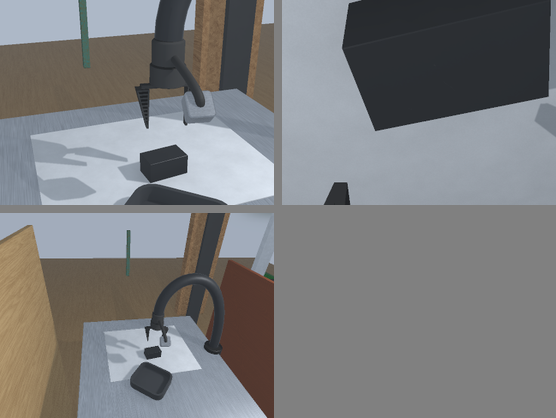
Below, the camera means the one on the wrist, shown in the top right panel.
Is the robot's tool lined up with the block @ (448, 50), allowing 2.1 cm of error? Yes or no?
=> Yes
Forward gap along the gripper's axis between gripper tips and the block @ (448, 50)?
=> Around 5.6 cm to go.
